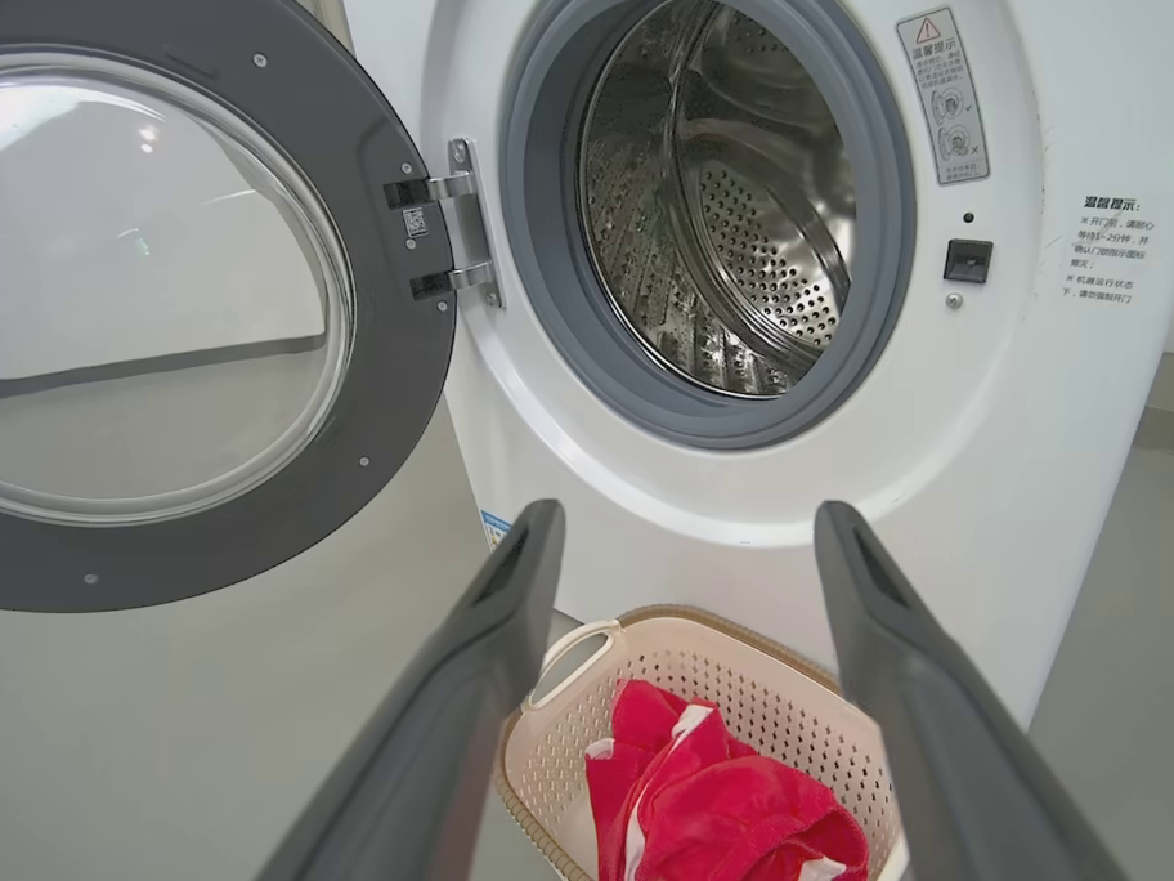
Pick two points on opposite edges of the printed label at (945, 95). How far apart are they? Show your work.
Real span ≈ 8.4 cm
Endpoints: (924, 15), (968, 180)
Apparent span = √((968 − 924)² + (180 − 15)²) = 171 px
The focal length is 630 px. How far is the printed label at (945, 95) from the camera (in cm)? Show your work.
Depth = focal length × real span / apparent span = 630 × 8.4 / 171 = 30.9 cm
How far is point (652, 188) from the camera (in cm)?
81.0
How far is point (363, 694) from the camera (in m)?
0.733
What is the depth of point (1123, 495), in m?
0.949
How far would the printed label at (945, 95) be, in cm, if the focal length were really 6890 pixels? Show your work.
Depth = focal length × real span / apparent span = 6890 × 8.4 / 171 = 338.5 cm
